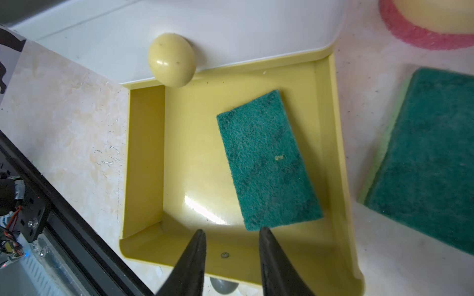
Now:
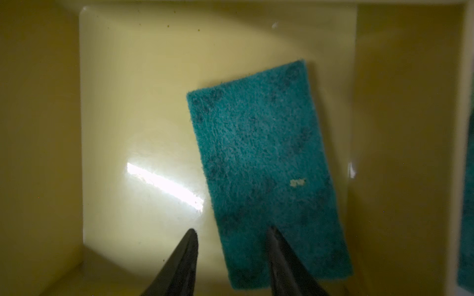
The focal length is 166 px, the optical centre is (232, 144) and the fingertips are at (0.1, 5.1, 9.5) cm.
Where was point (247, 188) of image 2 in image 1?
[251, 164]
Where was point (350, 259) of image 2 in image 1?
[319, 205]
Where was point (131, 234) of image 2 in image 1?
[188, 202]
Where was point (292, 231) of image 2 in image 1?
[279, 188]
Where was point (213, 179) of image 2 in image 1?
[231, 160]
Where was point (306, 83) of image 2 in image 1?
[279, 101]
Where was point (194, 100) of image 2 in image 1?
[220, 118]
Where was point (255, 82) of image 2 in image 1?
[252, 105]
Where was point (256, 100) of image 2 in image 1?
[253, 114]
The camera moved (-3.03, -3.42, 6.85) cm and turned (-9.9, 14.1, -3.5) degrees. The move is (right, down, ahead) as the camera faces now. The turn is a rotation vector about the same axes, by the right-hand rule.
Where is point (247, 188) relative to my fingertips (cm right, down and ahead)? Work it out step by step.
In image 1: (251, 164)
Lens distortion: small
With the camera's turn undone = (251, 164) rotated by (9.9, -14.1, 3.5) degrees = (209, 135)
Disparity in y = 135 - 188 = -53 px
Pixels from centre = 135 - 144 = -9 px
Depth = (focal length · move down - pixels from centre · move ahead) / disparity = (166 · (-3.42) - (-9) · 6.85) / (-53) = (-567.72 - (-61.65)) / (-53) = -506.07 / (-53) = 9.5 cm
Right of the camera = (x - centre x) · depth / focal length = (247 - 232) · 9.5 / 166 = 0.9 cm
Down from the camera = (y - centre y) · depth / focal length = (188 - 144) · 9.5 / 166 = 2.5 cm
From the fingertips = (right, down, depth) - fingertips = (0.9, 2.5, 9.5) - (0.1, 5.1, 9.5) = (0.8, -2.6, 0.0) cm
Between the fingers? no
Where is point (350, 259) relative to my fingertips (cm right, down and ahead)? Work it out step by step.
In image 1: (319, 205)
Lens distortion: small
With the camera's turn undone = (319, 205) rotated by (9.9, -14.1, 3.5) degrees = (267, 174)
Disparity in y = 174 - 259 = -85 px
Pixels from centre = 174 - 144 = 30 px
Depth = (focal length · move down - pixels from centre · move ahead) / disparity = (166 · (-3.42) - 30 · 6.85) / (-85) = (-567.72 - 205.5) / (-85) = -773.22 / (-85) = 9.1 cm
Right of the camera ≈ 6.5 cm
Down from the camera ≈ 5.9 cm
From the fingertips = (right, down, depth) - fingertips = (6.5, 5.9, 9.1) - (0.1, 5.1, 9.5) = (6.4, 0.8, -0.4) cm
Between the fingers? no
